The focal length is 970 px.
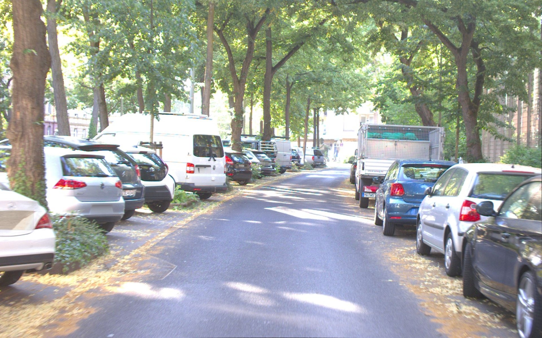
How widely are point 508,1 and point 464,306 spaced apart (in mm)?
24362

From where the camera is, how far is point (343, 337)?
26.8ft

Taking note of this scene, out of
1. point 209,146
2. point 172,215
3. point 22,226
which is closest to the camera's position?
point 22,226

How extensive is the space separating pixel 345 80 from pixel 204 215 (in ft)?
146

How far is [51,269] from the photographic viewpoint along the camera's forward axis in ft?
32.6

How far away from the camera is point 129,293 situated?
10.6m

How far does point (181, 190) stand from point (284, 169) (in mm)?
33276

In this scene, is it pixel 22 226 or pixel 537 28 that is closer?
pixel 22 226

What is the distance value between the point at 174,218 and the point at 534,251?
551 inches

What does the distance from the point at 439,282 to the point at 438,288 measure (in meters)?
0.54

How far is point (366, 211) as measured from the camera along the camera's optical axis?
25.1 m

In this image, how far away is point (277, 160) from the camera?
49.3m

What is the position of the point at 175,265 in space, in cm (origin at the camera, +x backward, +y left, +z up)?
(-1331, 129, -137)

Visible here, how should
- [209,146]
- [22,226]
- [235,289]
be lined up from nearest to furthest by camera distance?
[22,226], [235,289], [209,146]

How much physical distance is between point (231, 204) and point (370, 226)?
314 inches

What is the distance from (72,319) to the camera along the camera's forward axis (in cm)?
893

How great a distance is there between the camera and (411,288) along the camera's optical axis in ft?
37.1

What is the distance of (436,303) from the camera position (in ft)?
33.4

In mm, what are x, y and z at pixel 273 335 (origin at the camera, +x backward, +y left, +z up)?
(-8217, -40, -1439)

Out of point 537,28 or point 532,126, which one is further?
point 532,126

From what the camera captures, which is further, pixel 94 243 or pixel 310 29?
pixel 310 29

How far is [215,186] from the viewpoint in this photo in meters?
27.5

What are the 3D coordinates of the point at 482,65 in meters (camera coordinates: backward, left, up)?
(-37.16, -8.21, 3.81)
